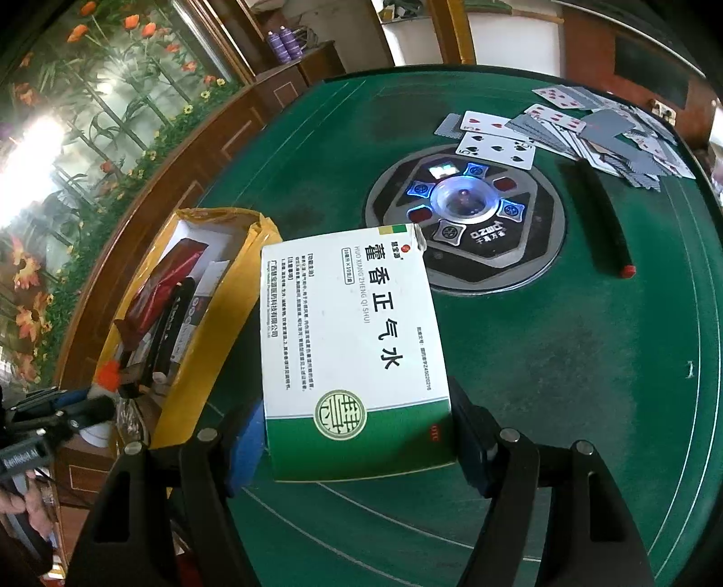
How far apart, point to point, are the round control panel at pixel (464, 225) and pixel (433, 459)? (in centimetres)
19.2
What's the distance to pixel (433, 459) from the camera position? (in centimetres)
8.7
From where the camera is, is the round control panel at pixel (464, 225) the more distant one compared to the green table at pixel (565, 361)?
yes
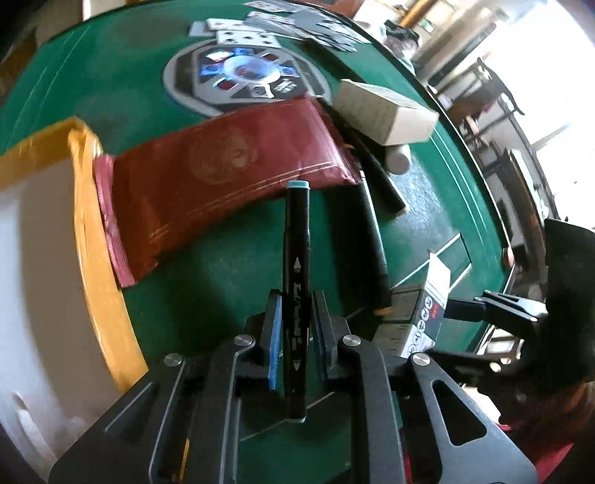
How far apart, point to point, are the black marker at pixel (296, 260) and pixel (452, 274)? (in centimetres)
21.4
What's the distance to the black marker at pixel (296, 260) from the camera position? (in centimetres)
11.6
From where the camera is, is pixel (452, 274) the more distant one compared to pixel (147, 330)?
yes
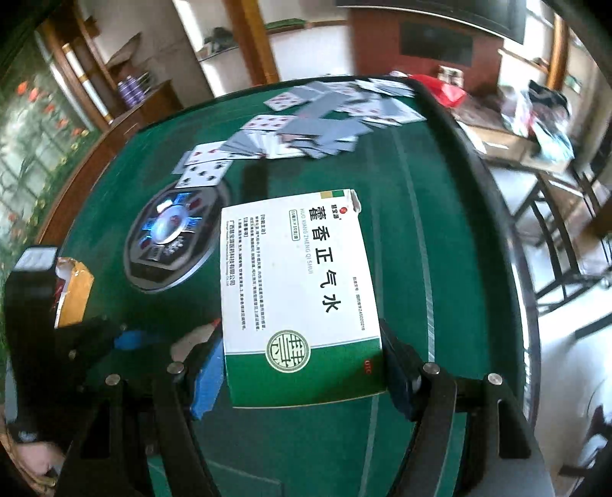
How far apart, point to point, are pixel (267, 175) and pixel (453, 259)? (in centimetres)
24.2
What's the distance to pixel (267, 175) from the camera position? (in centimetres)
29.3
From where the camera is, is pixel (166, 195) the more distant one compared to pixel (188, 225)?
yes
